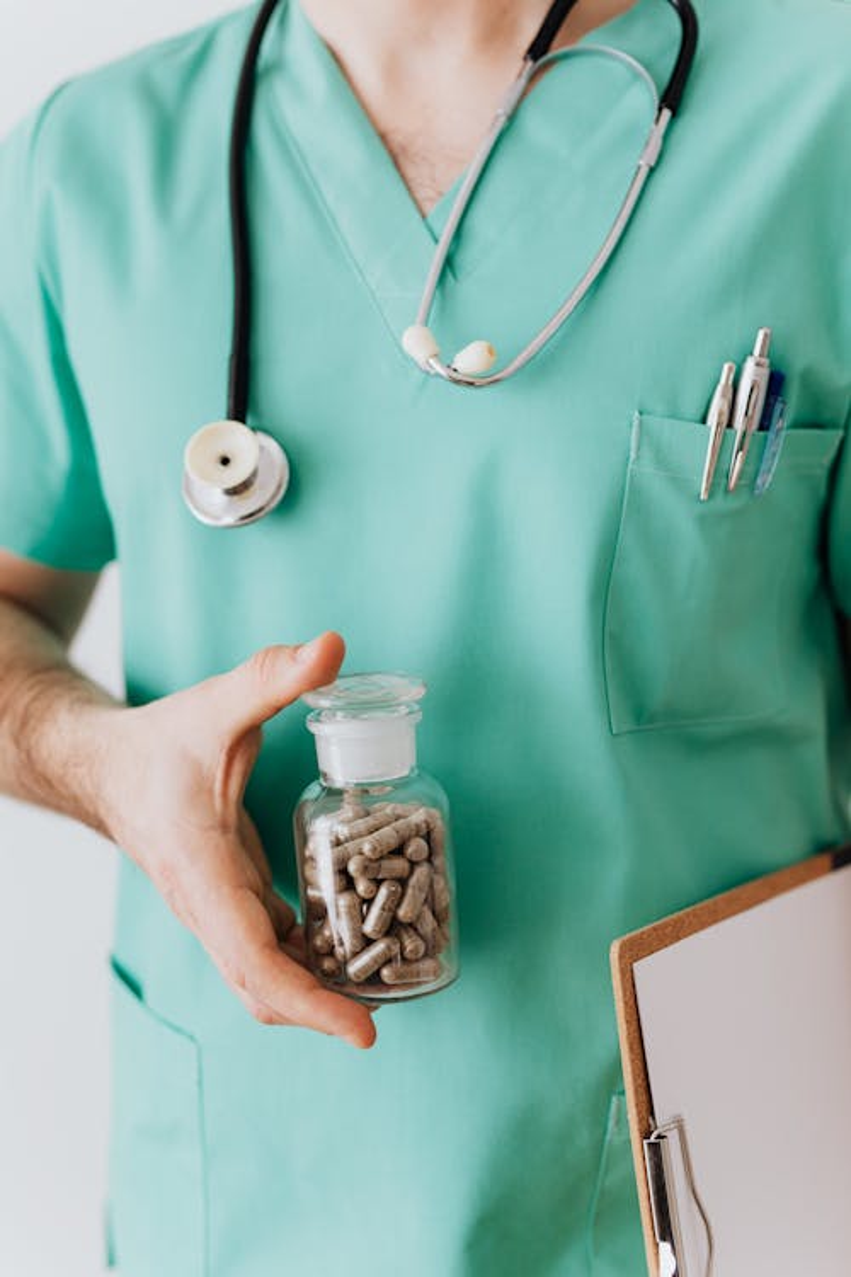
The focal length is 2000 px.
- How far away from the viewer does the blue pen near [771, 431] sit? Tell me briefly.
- The blue pen near [771, 431] has a depth from the camera of 1.029 m.
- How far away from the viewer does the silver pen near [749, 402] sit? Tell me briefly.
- The silver pen near [749, 402] has a depth from the camera of 1.020 m.
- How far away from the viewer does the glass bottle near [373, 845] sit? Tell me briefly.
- The glass bottle near [373, 845] has a depth from the camera of 0.945 m.
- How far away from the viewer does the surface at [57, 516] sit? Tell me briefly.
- The surface at [57, 516] has a depth from the camera of 1.161 m.
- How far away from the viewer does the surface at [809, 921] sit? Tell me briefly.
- The surface at [809, 921] has a depth from the camera of 1.079 m.
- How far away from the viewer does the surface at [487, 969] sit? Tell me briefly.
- The surface at [487, 969] has a depth from the camera of 1.045 m.
